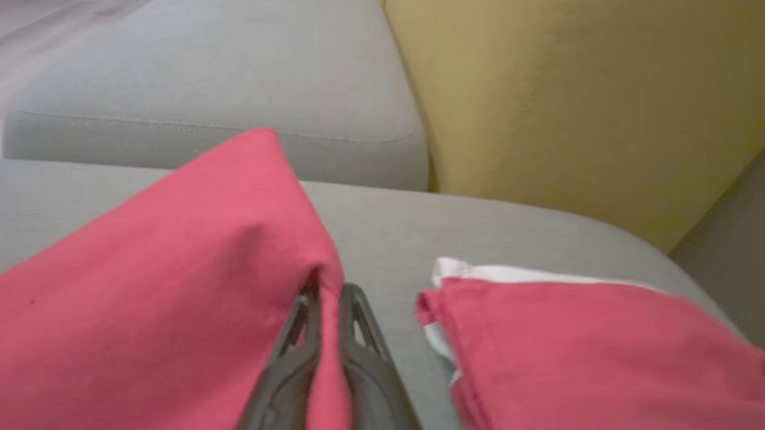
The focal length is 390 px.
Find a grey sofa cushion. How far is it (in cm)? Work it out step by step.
Location: (259, 49)
Edge pixels: (66, 56), (407, 83)
Size in the image = sqrt((407 - 66)^2 + (83 - 56)^2) = 342 px
Real size: about 49.5 cm
Distance = focal length * real size / size in the image = 390 * 49.5 / 342 = 56.4 cm
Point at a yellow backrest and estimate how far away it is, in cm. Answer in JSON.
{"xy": [614, 66], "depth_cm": 34.0}
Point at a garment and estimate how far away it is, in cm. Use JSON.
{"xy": [108, 411], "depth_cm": 11.7}
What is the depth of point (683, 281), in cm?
30.4
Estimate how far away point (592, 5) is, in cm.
31.7
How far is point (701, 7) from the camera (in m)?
0.302
